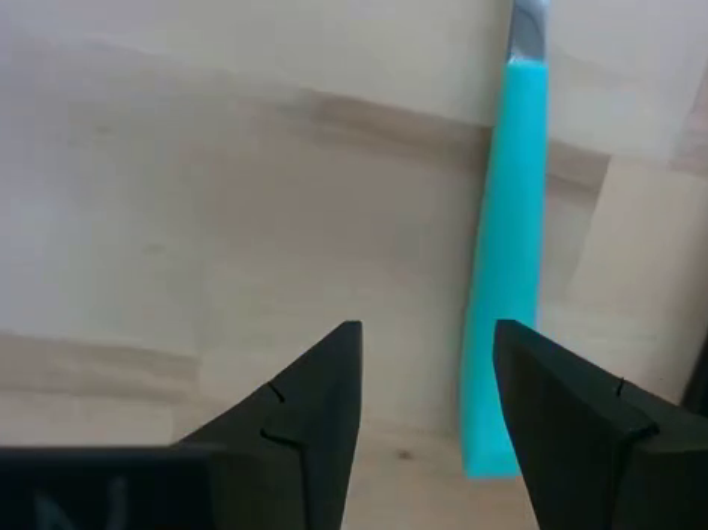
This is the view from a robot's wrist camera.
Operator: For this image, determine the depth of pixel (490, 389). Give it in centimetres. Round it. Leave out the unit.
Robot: 13
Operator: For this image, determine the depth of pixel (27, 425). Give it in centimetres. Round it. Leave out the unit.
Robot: 14
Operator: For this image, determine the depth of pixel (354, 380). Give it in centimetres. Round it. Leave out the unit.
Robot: 9
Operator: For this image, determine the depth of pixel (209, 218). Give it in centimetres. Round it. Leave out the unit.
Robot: 13
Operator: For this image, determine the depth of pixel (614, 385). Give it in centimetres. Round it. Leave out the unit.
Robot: 7
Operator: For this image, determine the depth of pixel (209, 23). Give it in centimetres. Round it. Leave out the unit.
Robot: 12
